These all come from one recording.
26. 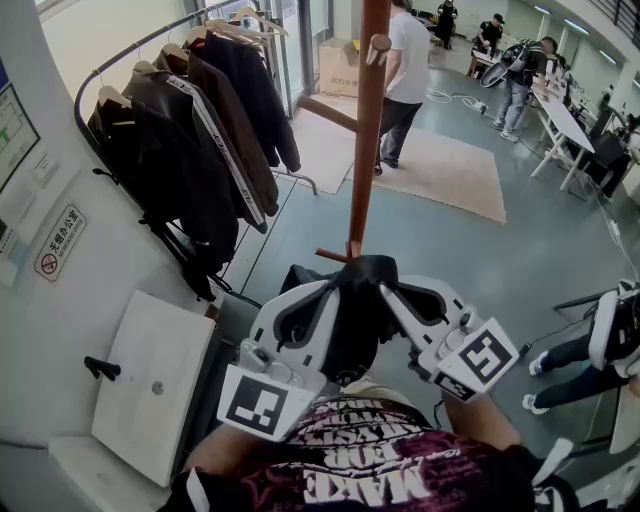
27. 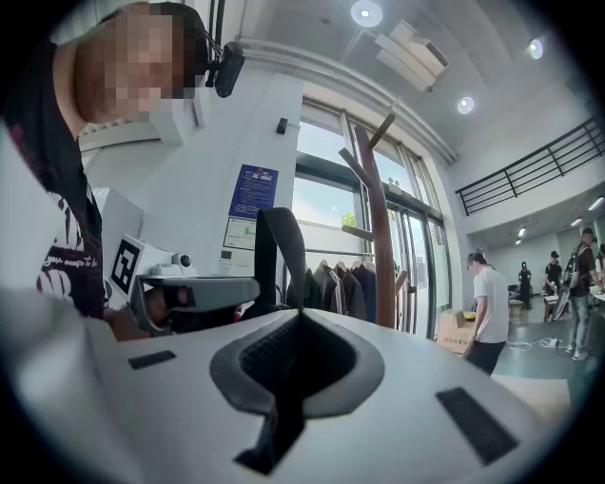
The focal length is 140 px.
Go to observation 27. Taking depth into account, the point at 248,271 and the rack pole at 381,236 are 815 mm apart.
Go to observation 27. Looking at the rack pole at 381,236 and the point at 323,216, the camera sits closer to the rack pole at 381,236.
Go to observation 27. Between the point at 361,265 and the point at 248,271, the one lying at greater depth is the point at 361,265.
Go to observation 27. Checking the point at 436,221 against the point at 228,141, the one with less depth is the point at 228,141.
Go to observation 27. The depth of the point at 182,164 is 865 mm.
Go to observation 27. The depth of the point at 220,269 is 814 mm.
